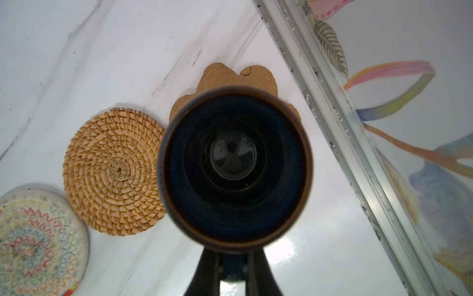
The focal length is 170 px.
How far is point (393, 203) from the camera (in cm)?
19.8
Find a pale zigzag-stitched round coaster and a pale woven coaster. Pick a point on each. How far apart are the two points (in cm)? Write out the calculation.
Pale zigzag-stitched round coaster: at (43, 232), depth ≈ 15.0 cm
Pale woven coaster: at (110, 183), depth ≈ 15.1 cm
Difference in the image plane ≈ 7.4 cm
Depth difference = 15.1 − 15.0 = 0.1 cm
Distance = √(difference in the image plane² + depth difference²) = √(7.4² + 0.1²) = 7.4 cm
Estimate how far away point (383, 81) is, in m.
0.15
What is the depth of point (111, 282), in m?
0.15
